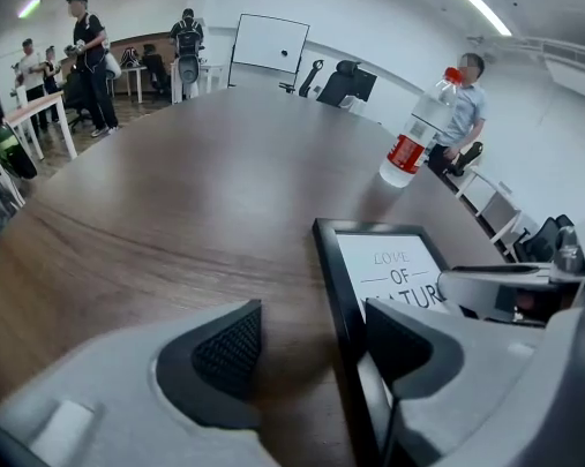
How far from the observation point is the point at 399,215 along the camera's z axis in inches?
8.88

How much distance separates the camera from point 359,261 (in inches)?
5.75

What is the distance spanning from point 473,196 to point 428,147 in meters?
4.03

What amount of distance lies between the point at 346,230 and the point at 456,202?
1.373 ft

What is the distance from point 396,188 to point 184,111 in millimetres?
490

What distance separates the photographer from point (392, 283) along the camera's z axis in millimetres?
137

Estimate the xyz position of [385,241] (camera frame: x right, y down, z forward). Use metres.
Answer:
(0.099, 0.010, 0.169)

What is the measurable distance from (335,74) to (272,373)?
7.159 feet

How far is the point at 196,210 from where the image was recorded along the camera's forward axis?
15.7 cm

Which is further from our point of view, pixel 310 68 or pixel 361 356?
pixel 310 68

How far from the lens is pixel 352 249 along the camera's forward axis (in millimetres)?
154

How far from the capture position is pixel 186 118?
0.964ft

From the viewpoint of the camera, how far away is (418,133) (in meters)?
0.20

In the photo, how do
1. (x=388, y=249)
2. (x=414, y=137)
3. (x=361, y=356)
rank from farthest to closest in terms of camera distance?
(x=414, y=137), (x=388, y=249), (x=361, y=356)

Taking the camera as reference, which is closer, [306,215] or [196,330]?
[196,330]

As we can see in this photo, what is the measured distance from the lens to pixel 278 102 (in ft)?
1.77

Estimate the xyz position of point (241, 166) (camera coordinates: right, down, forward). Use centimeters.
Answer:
(-6.8, -8.6, 21.8)

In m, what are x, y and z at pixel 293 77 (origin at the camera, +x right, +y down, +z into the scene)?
(-0.072, -2.824, 2.485)

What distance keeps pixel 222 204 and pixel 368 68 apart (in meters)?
3.97

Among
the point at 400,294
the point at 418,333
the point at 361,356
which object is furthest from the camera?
the point at 400,294

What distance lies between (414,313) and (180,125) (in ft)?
1.36

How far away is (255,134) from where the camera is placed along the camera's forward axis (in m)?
0.30

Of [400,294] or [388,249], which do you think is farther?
[388,249]
